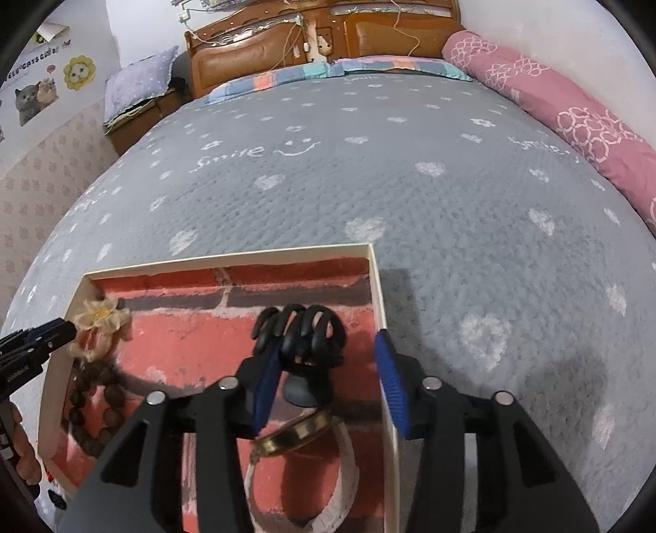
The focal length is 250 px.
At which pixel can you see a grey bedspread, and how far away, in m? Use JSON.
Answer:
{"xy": [451, 205], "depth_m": 0.228}

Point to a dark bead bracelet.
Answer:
(96,406)

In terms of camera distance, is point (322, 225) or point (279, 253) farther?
point (322, 225)

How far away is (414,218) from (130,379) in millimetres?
294

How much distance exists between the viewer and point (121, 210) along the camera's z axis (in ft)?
1.186

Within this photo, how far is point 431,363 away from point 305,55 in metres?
1.631

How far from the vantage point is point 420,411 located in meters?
0.066

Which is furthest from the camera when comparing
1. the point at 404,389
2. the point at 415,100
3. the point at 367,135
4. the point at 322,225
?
the point at 415,100

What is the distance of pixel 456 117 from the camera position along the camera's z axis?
1.372 ft

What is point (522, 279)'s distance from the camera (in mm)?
162

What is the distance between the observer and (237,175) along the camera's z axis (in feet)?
1.094

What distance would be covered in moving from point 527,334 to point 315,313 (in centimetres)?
15.0

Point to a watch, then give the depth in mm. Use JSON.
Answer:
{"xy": [299, 435], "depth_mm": 92}

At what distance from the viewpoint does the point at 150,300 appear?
0.658 ft

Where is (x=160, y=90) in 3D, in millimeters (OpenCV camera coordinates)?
(-1062, -1127, 1016)

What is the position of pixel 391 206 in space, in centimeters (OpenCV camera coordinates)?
(6.2, -6.2, 24.0)

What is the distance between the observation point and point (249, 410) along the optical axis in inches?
2.65

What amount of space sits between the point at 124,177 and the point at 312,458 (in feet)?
2.561

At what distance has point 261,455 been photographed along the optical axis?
0.284ft

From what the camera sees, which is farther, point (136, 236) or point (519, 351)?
point (136, 236)
